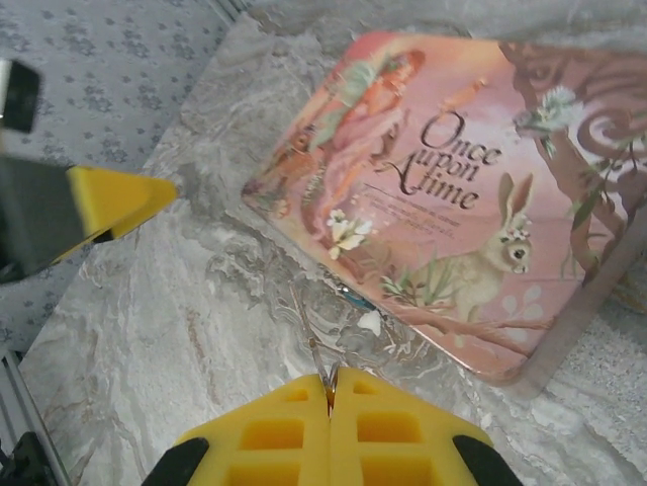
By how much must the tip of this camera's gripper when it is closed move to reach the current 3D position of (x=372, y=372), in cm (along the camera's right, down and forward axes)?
(3.4, 5.9, 19.7)

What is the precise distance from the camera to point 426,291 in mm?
202

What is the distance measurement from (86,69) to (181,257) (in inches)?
15.33

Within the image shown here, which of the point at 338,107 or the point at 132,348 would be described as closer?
the point at 338,107

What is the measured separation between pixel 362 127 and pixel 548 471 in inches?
9.32

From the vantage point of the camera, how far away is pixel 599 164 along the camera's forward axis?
18.2 cm

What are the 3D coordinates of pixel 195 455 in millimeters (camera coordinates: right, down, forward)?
(-20, 32, 60)

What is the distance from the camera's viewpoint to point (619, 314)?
0.735ft

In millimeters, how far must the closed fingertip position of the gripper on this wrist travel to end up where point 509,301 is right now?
118

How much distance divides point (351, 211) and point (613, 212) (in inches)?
5.39

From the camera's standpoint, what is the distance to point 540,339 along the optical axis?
0.542 feet

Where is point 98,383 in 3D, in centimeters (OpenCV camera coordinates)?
(-27.2, 16.8, 47.0)

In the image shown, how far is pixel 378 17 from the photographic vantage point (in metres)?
0.48

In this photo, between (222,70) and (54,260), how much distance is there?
547 millimetres

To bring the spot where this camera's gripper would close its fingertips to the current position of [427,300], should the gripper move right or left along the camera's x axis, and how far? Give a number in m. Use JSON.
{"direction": "right", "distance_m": 0.051}

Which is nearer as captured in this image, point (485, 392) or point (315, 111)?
point (485, 392)

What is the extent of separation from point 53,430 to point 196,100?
51.7 centimetres

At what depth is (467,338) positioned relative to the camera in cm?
18.1

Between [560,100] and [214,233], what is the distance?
0.37 m

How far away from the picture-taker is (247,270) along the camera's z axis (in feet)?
1.35

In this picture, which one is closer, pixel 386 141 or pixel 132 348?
pixel 386 141

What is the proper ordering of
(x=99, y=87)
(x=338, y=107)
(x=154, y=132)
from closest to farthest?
1. (x=338, y=107)
2. (x=99, y=87)
3. (x=154, y=132)

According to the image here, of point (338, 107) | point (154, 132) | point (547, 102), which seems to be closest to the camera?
point (547, 102)

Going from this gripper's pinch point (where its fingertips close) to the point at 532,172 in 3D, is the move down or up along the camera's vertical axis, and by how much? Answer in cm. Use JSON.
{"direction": "up", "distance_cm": 7.1}

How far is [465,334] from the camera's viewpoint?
0.18 m

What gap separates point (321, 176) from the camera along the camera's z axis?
28.2 cm

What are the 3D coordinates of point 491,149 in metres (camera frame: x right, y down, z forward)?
(0.092, -0.052, 0.216)
